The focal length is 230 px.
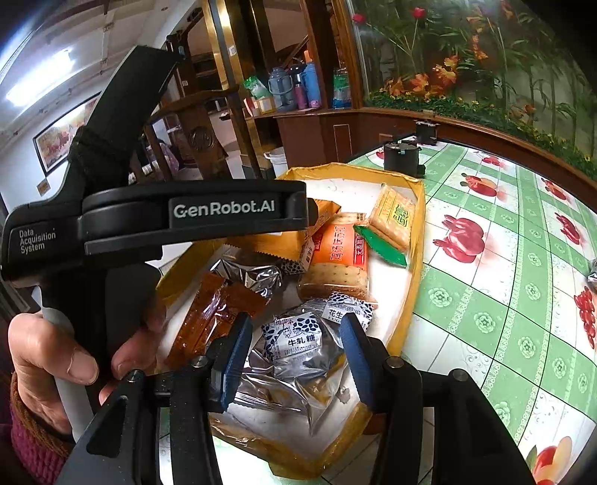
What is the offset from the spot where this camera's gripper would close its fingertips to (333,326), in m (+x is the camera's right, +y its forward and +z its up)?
(0.024, 0.019, -0.010)

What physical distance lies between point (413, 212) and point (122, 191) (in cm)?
25.6

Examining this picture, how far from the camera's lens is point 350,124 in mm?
1246

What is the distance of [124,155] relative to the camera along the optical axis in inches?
2.41

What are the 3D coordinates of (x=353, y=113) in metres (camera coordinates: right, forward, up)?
(0.365, 1.191, 0.896)

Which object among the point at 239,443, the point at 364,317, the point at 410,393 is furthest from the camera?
the point at 364,317

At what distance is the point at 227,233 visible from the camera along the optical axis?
0.230 feet

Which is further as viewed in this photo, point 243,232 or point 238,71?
point 238,71

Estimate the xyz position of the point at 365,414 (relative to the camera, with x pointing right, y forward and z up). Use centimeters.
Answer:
(3.3, 8.4, -7.3)

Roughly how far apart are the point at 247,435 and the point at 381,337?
11.3 centimetres

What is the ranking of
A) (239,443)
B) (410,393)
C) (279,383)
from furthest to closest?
(279,383) > (239,443) > (410,393)

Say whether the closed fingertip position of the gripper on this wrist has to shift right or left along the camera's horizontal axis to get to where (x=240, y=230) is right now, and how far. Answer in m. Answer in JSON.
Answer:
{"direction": "left", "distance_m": 0.019}

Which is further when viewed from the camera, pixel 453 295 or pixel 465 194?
pixel 465 194

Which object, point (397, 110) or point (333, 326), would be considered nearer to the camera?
point (333, 326)

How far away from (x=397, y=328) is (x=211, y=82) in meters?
4.335

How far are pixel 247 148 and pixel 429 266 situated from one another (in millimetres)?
915

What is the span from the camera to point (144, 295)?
9.8 centimetres

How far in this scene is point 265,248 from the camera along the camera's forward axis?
0.171 meters

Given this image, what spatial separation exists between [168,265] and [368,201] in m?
0.250

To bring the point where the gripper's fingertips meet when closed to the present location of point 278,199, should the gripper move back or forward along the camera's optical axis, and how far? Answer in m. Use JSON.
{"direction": "back", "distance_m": 0.048}

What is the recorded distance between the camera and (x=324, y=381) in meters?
0.122

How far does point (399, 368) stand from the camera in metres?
0.070

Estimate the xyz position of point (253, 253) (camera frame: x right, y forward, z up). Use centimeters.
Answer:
(-3.7, 20.3, 0.3)

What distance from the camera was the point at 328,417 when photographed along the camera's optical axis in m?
0.117

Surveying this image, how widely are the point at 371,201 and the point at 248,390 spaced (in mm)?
250

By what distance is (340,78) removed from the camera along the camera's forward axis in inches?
43.33

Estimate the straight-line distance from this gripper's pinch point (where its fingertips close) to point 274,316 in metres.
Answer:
0.051
